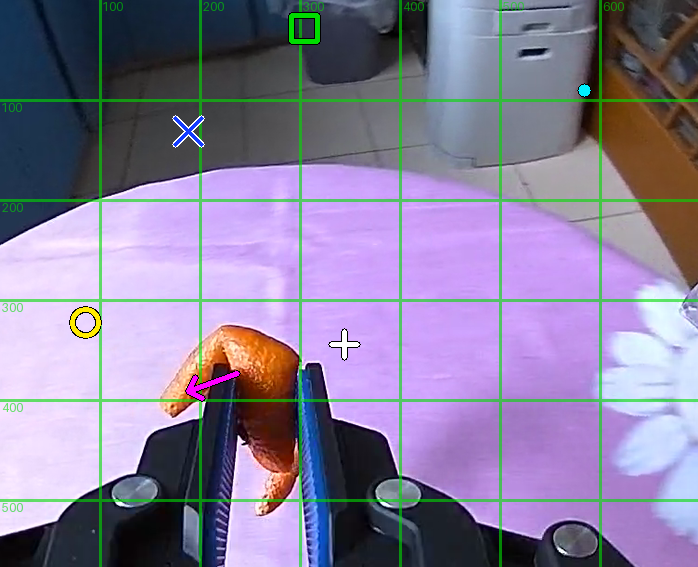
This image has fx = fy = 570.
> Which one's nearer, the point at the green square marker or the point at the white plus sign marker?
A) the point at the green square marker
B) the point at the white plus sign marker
B
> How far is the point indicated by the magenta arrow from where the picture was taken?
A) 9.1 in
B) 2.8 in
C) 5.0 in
C
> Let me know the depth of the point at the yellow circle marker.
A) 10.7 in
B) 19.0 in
A
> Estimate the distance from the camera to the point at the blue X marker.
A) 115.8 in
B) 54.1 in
B
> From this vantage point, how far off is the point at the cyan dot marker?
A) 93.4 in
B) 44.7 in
B
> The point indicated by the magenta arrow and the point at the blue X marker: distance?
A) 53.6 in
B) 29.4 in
A
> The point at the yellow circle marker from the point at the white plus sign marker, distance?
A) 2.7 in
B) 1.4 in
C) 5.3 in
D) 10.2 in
C
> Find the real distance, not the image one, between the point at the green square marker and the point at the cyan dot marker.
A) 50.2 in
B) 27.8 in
B
